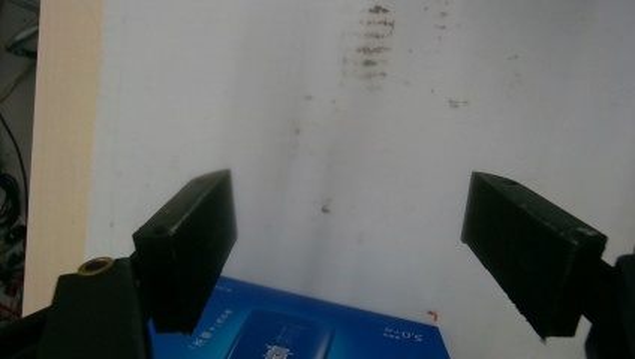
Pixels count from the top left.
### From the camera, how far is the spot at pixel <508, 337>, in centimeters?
Approximately 28.0 centimeters

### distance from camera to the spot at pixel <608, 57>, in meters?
Approximately 0.253 meters

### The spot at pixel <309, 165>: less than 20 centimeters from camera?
No

